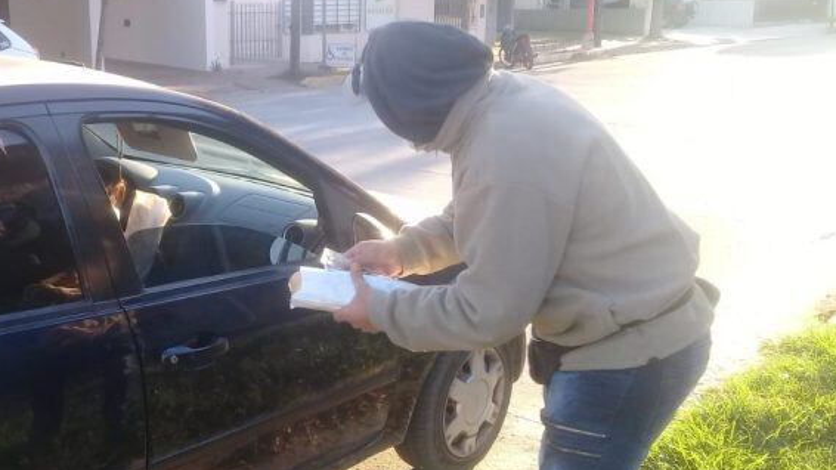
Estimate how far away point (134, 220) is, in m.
3.076
